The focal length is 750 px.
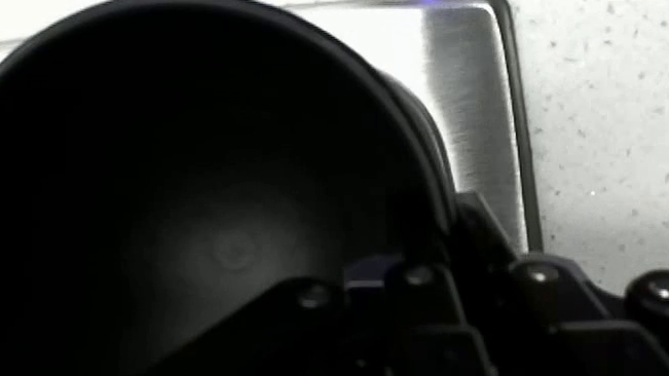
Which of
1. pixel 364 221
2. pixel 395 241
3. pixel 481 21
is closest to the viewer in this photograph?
pixel 395 241

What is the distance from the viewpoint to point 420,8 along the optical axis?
0.290 meters

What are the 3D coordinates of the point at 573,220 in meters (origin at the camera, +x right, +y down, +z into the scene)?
(0.094, 0.013, 0.303)

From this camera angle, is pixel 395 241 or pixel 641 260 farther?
pixel 641 260

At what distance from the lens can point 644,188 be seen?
299 millimetres

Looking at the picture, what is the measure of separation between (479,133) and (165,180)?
0.463ft

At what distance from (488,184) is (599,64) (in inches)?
2.44

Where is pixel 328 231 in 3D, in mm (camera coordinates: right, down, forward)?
(-2, 12, 203)

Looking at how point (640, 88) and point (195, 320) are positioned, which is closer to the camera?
point (195, 320)

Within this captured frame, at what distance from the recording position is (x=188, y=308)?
206 mm

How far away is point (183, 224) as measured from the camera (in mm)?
204

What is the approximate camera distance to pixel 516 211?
299mm

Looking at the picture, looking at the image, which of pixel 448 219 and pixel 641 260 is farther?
pixel 641 260

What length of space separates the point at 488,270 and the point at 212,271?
93 mm

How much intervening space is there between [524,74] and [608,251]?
0.078 meters

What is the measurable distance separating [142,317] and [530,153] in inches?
6.62

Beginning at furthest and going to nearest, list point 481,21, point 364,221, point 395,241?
point 481,21 → point 364,221 → point 395,241

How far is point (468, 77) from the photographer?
0.957ft

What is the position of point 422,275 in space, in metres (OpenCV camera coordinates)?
(0.015, 0.015, 0.129)

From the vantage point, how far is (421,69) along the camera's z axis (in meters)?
0.294

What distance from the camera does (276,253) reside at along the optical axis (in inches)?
8.16

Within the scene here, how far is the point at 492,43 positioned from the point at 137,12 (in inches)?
6.72

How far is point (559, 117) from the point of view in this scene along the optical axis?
0.976 ft
